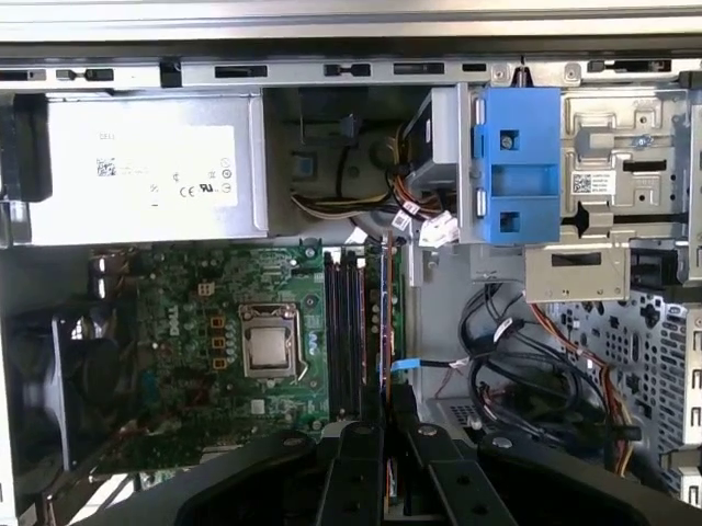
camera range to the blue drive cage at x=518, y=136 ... 9 inches
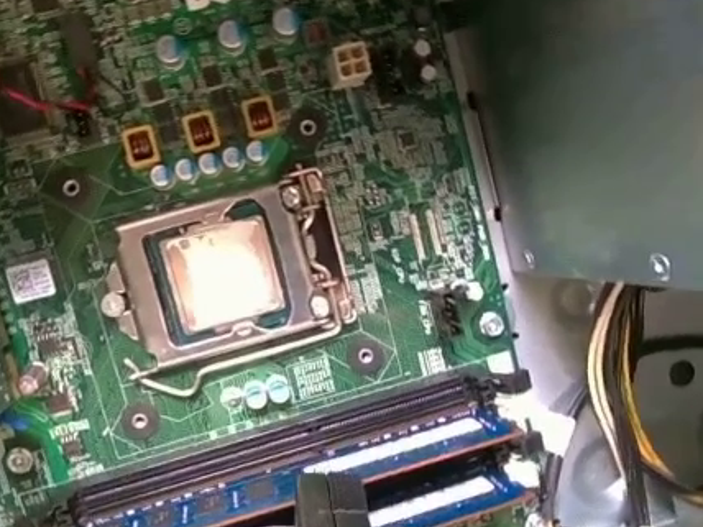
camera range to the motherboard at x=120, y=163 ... 8 inches
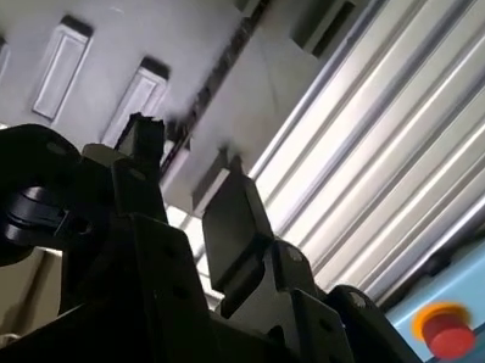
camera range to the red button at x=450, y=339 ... 12 inches
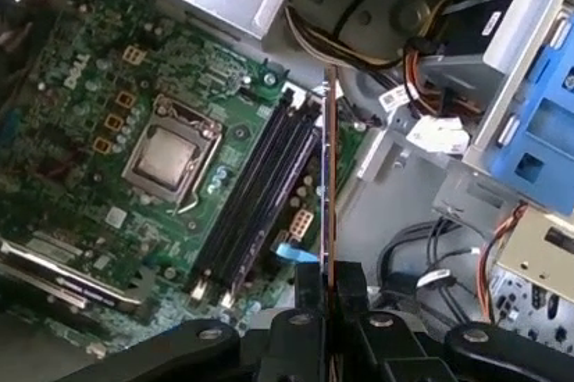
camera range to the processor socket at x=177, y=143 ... 15 inches
